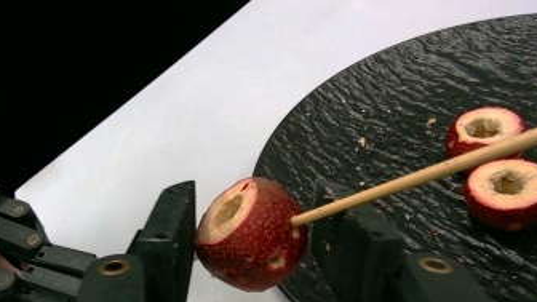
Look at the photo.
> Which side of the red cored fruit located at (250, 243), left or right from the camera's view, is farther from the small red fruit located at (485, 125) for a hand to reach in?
left
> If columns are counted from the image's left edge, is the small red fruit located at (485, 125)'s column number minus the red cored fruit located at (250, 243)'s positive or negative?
positive
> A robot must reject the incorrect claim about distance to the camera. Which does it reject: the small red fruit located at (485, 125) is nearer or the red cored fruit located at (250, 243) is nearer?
the small red fruit is nearer
